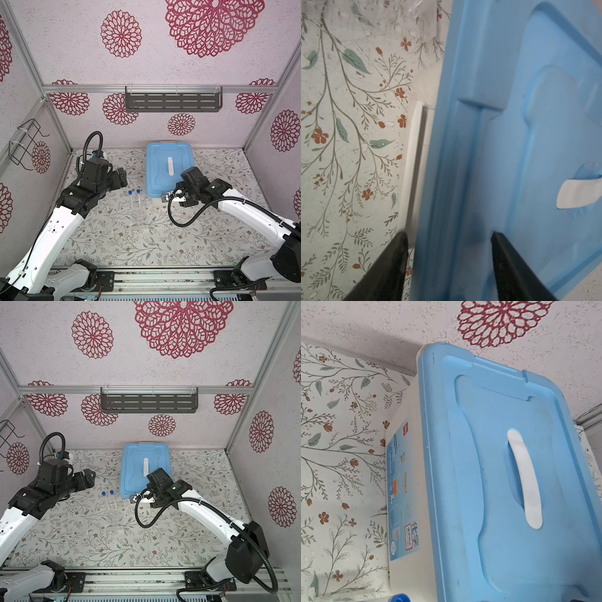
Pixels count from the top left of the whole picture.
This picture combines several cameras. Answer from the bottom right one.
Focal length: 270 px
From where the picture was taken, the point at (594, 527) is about 40 cm away.
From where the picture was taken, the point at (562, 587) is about 32 cm away.
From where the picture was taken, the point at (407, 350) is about 61 cm away.
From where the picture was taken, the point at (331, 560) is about 34 cm away.
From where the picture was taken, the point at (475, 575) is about 26 cm away.
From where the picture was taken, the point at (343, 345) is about 55 cm away.
